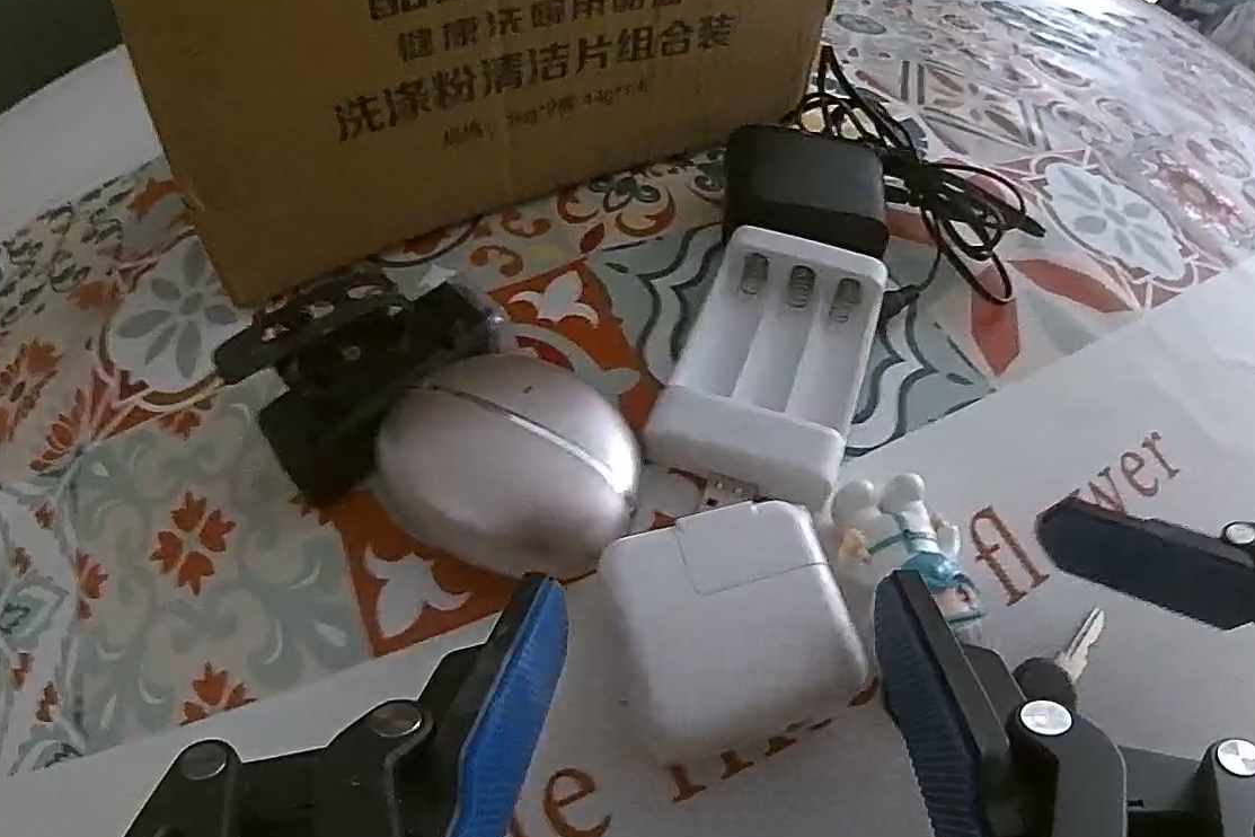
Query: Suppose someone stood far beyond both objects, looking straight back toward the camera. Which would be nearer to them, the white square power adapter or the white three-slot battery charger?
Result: the white three-slot battery charger
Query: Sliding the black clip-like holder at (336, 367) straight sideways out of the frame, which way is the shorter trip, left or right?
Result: left
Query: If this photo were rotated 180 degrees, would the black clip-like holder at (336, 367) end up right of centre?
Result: yes
